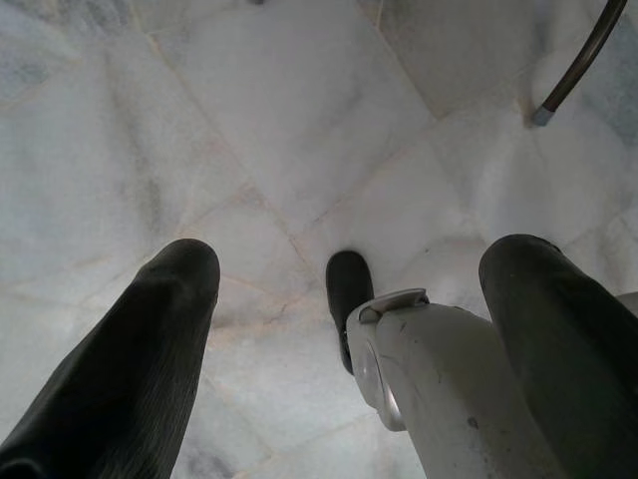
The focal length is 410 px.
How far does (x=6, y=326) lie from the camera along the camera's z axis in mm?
611

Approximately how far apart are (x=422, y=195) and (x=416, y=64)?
0.635ft

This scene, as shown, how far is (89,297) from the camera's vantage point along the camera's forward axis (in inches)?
23.96

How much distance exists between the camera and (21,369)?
615mm

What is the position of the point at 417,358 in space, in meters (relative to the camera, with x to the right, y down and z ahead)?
(0.048, 0.059, 0.201)

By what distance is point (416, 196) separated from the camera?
605mm

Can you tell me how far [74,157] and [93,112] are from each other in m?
0.072

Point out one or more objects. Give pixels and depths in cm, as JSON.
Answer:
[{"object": "pale floor tiles", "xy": [250, 131], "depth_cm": 59.5}]

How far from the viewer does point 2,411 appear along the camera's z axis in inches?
24.35

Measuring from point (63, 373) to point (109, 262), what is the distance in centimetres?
61.2

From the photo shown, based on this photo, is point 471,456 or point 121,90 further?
point 121,90

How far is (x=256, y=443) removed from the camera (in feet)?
2.034

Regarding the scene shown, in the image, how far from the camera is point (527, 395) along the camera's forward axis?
8.2 centimetres

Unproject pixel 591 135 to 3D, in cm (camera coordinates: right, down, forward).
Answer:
(41.1, -15.9, 60.9)

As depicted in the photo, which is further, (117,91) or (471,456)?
(117,91)

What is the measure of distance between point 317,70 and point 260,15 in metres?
0.114

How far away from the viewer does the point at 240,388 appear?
2.016 feet

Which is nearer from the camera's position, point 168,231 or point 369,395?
point 369,395
